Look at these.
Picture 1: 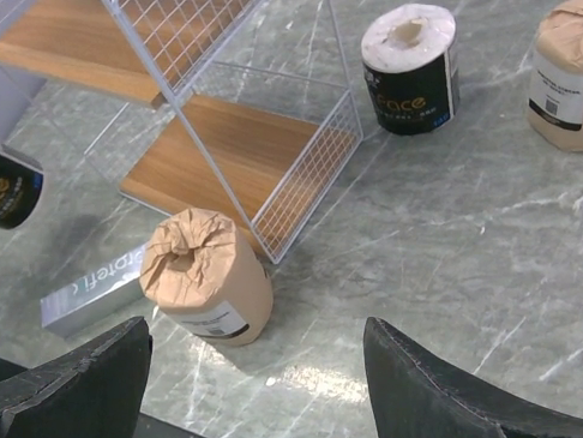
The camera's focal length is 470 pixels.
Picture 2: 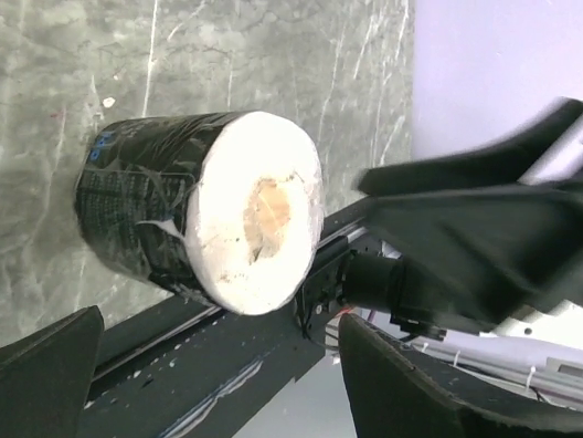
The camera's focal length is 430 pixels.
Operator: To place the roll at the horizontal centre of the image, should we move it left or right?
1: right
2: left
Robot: 1: right
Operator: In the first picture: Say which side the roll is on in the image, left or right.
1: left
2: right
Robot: 2: right
